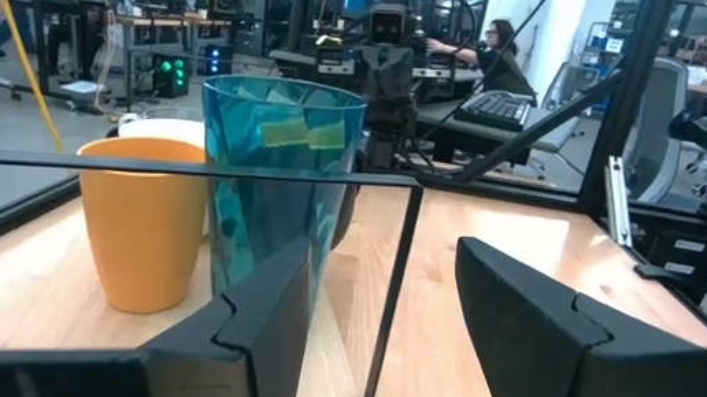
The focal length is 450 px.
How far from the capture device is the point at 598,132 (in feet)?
2.460

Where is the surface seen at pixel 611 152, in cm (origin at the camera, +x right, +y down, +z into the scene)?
(42.5, -7.6, 73.2)

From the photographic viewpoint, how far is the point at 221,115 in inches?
8.41

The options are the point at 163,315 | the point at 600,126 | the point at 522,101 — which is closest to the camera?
the point at 163,315

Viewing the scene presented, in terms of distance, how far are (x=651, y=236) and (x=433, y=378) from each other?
2.060 feet

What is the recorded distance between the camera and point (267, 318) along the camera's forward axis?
0.221 ft

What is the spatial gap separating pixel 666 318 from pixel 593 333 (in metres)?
0.530

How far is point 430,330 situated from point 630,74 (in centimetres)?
55.9

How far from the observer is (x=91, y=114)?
13.315 feet

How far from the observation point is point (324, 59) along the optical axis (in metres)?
0.588

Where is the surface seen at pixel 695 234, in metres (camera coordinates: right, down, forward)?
(0.583, 0.062, 0.763)

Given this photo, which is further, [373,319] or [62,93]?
[62,93]

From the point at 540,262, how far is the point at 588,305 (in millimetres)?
536

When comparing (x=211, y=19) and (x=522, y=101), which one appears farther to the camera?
(x=211, y=19)

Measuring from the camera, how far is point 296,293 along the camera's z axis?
0.085 meters

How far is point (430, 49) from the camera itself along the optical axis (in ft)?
1.942

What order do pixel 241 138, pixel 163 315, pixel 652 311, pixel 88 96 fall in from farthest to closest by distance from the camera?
1. pixel 88 96
2. pixel 652 311
3. pixel 163 315
4. pixel 241 138

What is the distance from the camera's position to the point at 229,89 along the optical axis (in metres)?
0.255

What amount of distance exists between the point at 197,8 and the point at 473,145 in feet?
15.589

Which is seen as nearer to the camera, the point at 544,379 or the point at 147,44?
the point at 544,379

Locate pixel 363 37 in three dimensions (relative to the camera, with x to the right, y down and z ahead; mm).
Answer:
(13, -220, 598)

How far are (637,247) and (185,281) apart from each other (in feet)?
2.537

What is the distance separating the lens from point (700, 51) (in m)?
4.125
